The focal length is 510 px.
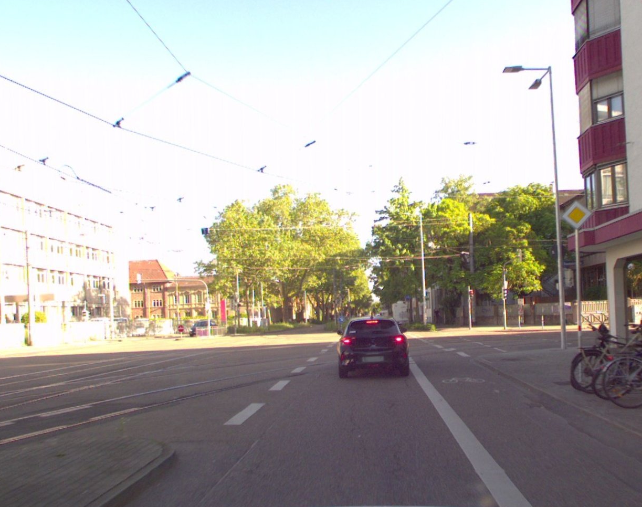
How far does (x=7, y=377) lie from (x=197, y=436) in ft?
44.8

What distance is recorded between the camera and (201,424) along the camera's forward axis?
728 cm

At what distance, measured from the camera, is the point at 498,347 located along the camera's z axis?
19.0 m

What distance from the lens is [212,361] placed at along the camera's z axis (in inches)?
752

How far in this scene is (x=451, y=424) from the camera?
256 inches

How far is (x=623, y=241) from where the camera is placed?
15.3m

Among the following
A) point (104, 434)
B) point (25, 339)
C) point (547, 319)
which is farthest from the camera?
point (25, 339)

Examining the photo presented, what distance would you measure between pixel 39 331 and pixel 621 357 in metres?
49.8

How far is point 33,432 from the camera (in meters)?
7.44

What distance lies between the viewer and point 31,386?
14.0 m

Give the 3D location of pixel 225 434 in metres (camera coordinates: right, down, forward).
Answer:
(-1.22, 2.36, 6.58)

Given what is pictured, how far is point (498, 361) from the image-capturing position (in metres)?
13.2

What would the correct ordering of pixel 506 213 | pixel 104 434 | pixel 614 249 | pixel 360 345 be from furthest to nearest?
pixel 506 213
pixel 614 249
pixel 360 345
pixel 104 434

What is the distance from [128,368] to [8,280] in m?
62.1

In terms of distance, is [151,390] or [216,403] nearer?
[216,403]

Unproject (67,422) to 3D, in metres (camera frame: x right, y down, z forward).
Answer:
(-3.87, 2.62, 8.03)

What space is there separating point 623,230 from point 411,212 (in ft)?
110

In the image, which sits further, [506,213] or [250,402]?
[506,213]

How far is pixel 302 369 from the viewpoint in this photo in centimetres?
1427

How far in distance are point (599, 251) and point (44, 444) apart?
1797 cm

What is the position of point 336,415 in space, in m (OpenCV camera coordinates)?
(0.25, 2.43, 7.47)

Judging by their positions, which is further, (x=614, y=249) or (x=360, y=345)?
(x=614, y=249)

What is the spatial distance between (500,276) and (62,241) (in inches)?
2673
